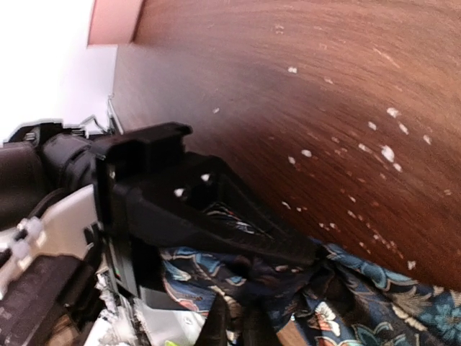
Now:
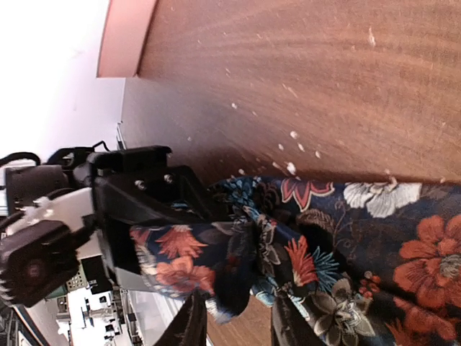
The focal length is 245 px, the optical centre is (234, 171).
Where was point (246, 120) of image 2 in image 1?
[315, 88]
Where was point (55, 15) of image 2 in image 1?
out of view
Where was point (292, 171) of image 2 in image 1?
[390, 157]
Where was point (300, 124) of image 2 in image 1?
[403, 100]
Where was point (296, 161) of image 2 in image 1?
[395, 144]
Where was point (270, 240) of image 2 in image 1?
moved
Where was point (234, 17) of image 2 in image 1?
out of view
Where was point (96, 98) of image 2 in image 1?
[85, 70]
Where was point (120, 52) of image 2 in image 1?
[115, 16]
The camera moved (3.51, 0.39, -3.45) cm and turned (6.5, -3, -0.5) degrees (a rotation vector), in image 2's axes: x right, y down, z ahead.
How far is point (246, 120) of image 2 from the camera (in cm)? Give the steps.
In image 1: (315, 88)
Lens distortion: too large to triangulate
Estimated depth ≈ 13.8 cm
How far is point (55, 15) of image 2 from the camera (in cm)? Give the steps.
In image 1: out of view, so can't triangulate
Estimated depth ≈ 44.7 cm
